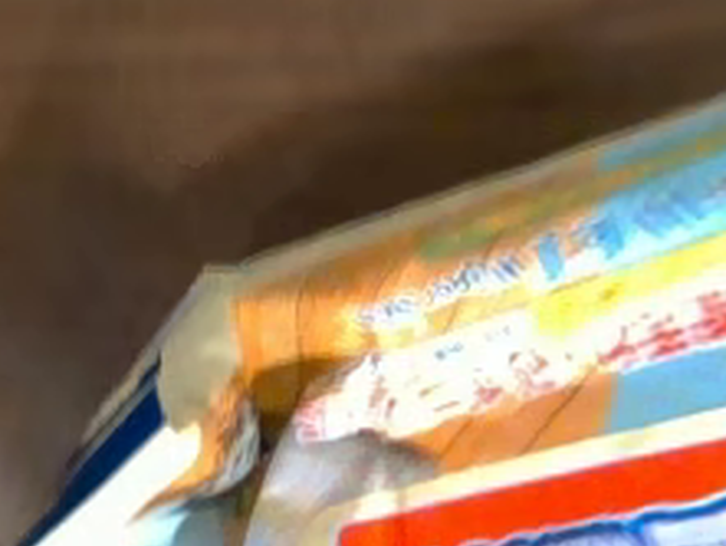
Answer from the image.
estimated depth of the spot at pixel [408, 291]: 15 cm
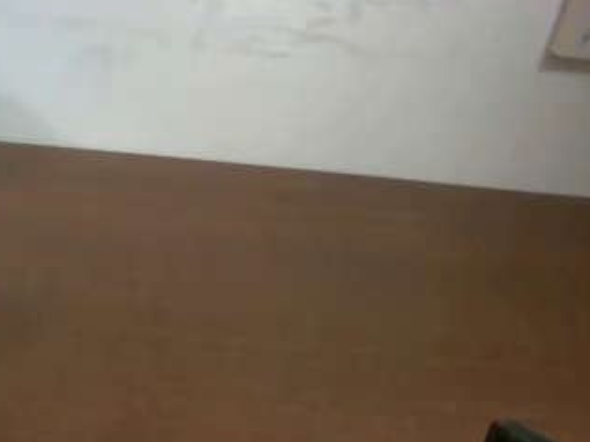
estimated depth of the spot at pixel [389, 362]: 40 cm
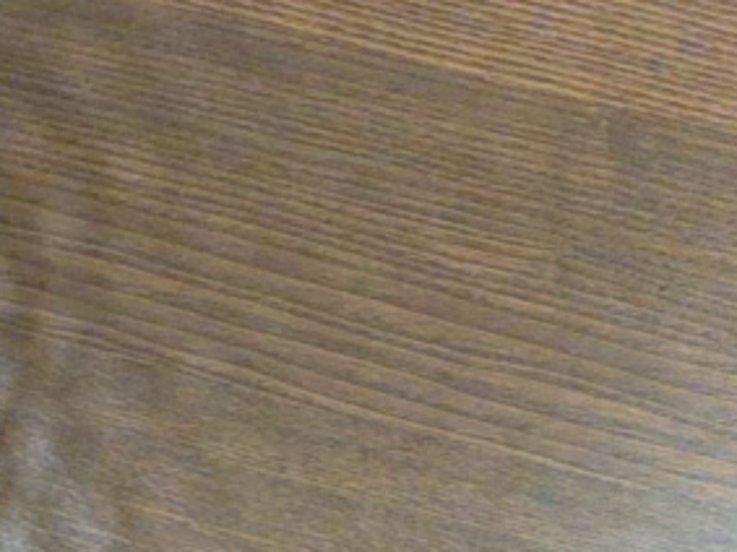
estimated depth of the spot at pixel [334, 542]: 26 cm
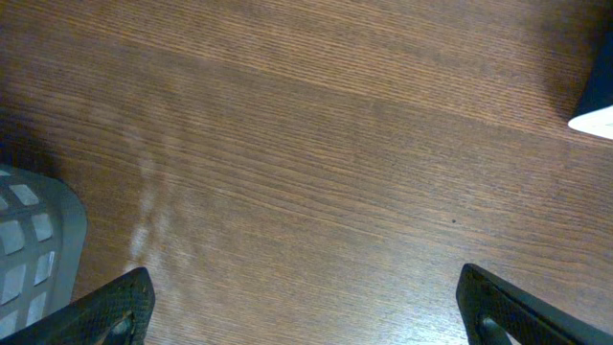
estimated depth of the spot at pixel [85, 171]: 26 cm
